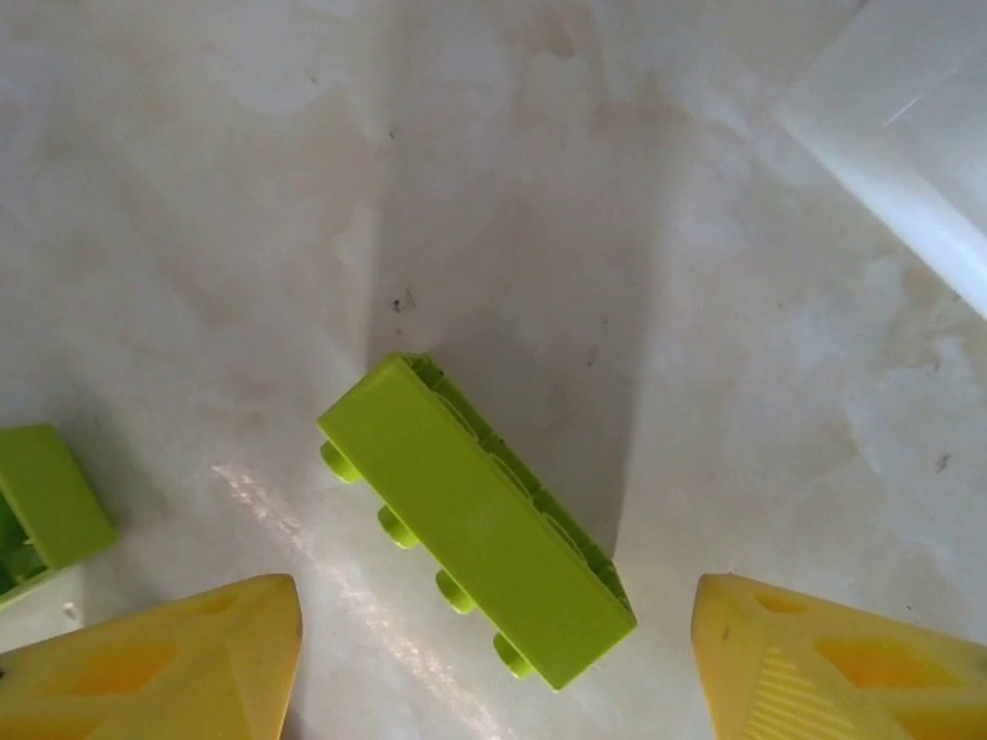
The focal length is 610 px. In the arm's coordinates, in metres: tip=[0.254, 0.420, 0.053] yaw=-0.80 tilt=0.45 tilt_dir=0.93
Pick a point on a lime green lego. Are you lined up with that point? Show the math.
Lime green lego: pixel (475, 517)
Where the gripper would land: (502, 581)
Error right in the image ≈ -0.004 m
Error up in the image ≈ 0.011 m
Image right, in the arm's axes = (cos(yaw), sin(yaw)) = (cos(-0.80), sin(-0.80)) = (0.697, -0.717)
Image up, in the arm's axes = (-sin(yaw), cos(yaw)) = (0.717, 0.697)
Move = error right · image right + error up · image up = -0.004 · (0.697, -0.717) + 0.011 · (0.717, 0.697) = (0.005, 0.011) m
Goal = tip + move = (0.254, 0.420) + (0.005, 0.011) = (0.259, 0.431) m
Length of the move = √(0.005² + 0.011²) = 0.012 m
Lined up (within 0.02 m)? 0.012 < 0.02, so yes
